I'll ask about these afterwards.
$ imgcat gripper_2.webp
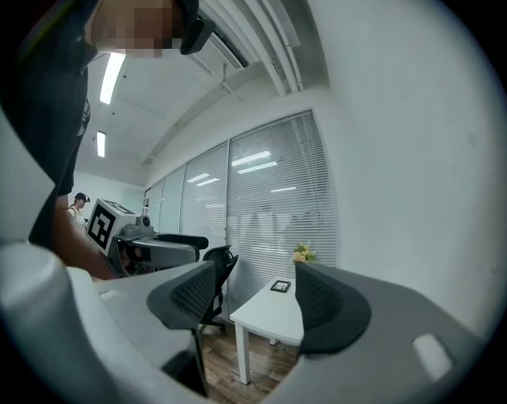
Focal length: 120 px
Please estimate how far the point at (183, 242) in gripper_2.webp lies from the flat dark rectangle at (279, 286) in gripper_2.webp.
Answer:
around 34.8 in
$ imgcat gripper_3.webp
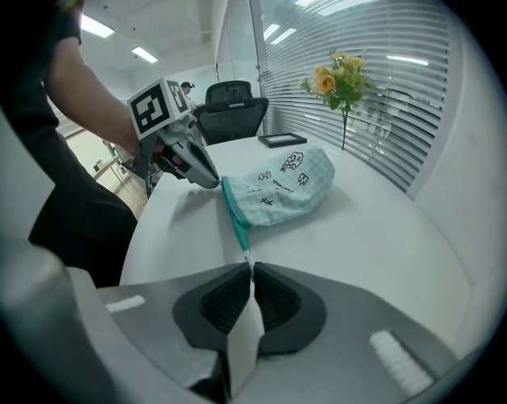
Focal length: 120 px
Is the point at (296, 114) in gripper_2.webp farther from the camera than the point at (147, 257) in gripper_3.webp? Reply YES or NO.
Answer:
YES
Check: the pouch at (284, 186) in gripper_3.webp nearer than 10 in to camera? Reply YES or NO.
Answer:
YES
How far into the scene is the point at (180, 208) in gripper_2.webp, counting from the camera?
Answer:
around 78.8 in
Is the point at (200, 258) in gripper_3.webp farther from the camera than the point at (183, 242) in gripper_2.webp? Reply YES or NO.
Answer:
NO
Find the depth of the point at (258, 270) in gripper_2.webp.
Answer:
around 44.3 in
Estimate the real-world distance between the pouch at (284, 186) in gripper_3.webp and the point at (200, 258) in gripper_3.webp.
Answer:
around 6.4 in
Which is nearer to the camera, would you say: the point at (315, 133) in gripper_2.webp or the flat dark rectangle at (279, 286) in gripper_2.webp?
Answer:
the flat dark rectangle at (279, 286) in gripper_2.webp
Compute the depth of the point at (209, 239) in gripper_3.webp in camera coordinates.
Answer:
around 6.5 in
